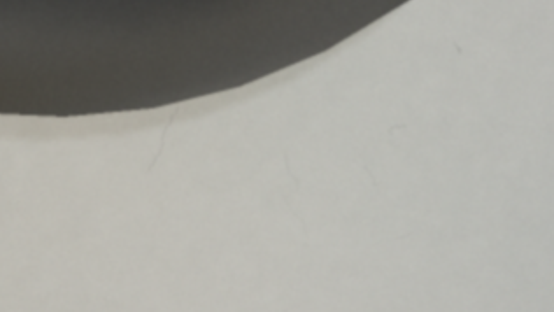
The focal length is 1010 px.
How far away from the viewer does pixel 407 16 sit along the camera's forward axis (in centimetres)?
21.6

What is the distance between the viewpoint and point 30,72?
7.76 inches

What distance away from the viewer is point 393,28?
0.712 feet

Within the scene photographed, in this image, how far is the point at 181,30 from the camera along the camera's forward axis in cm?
19.7

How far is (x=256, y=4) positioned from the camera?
0.640ft

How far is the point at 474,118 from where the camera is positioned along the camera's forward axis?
0.233m

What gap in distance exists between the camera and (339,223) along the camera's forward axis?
248mm

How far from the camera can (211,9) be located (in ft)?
0.640
